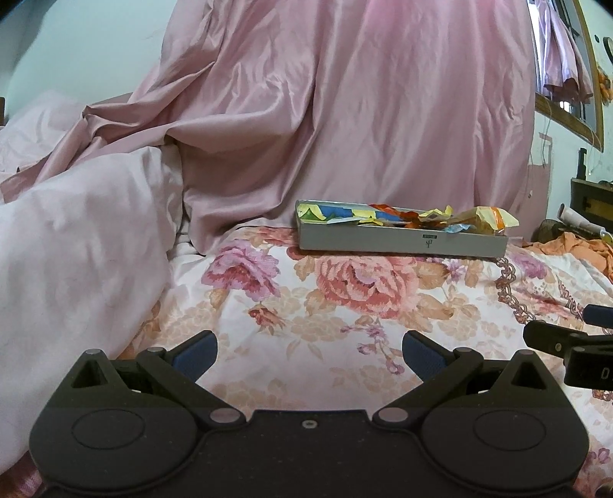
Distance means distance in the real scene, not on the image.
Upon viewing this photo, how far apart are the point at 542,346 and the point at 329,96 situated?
0.545 meters

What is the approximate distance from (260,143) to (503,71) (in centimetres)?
80.3

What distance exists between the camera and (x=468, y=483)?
3.5 cm

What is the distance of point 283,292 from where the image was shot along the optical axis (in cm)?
37.5

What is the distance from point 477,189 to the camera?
0.746 meters

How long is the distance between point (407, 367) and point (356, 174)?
19.26 inches

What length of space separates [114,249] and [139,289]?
0.155 ft

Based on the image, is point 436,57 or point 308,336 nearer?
point 308,336

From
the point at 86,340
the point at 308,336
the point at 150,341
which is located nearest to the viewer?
the point at 86,340

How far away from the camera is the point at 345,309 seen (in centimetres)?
36.4

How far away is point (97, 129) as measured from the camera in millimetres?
344

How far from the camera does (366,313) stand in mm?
361

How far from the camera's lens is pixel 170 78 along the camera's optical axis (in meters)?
0.401

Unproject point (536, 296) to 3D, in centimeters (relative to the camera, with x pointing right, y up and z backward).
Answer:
(41.5, -5.8, -40.0)

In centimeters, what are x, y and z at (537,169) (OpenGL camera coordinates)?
(87.1, 36.3, -78.8)

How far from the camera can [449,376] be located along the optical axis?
75 millimetres

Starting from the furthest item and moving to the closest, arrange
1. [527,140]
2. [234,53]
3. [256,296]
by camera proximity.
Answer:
[527,140] > [234,53] > [256,296]

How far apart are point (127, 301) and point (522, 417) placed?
0.270 metres

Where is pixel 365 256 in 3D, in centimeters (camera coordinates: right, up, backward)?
(7.8, 1.1, -39.5)

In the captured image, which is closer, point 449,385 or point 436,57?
point 449,385

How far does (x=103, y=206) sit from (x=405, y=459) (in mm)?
271

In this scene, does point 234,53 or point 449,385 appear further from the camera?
point 234,53

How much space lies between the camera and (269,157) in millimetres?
483
